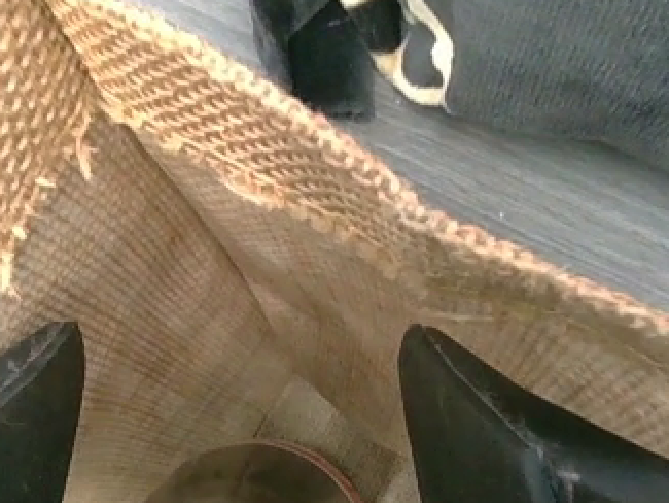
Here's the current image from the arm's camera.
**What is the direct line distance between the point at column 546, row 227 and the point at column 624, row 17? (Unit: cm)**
Looks like 14.0 centimetres.

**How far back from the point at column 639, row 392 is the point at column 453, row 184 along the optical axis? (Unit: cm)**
Depth difference is 24.8 centimetres.

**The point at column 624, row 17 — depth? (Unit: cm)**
It's about 22.8 centimetres away.

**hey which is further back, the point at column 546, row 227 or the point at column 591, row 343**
It's the point at column 546, row 227.

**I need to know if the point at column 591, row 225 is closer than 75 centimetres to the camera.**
yes

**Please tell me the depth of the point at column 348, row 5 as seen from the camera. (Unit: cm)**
I'd say 34.9 centimetres.

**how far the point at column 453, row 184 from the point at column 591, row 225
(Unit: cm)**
About 6.0 centimetres apart.

